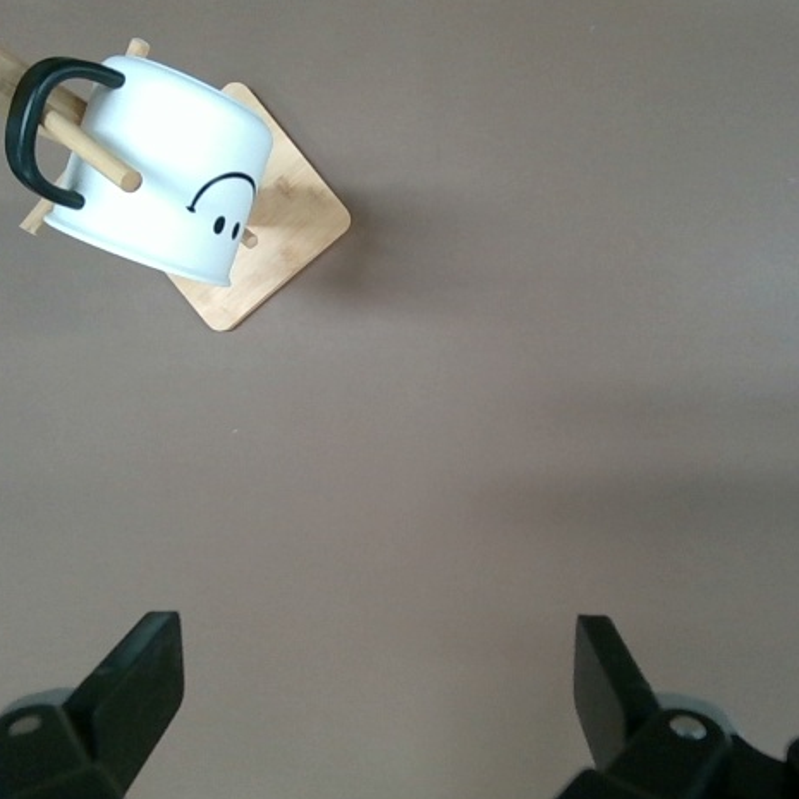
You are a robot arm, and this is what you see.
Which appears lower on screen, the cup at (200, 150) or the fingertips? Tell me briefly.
The fingertips are lower in the picture.
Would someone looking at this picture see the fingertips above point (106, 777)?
Yes.
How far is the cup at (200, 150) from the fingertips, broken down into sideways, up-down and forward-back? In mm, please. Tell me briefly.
Should be 90 millimetres left, 162 millimetres up and 151 millimetres forward.
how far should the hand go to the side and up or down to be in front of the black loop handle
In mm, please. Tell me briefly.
144 millimetres left and 187 millimetres up.
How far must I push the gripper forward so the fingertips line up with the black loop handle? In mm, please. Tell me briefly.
Approximately 126 millimetres.
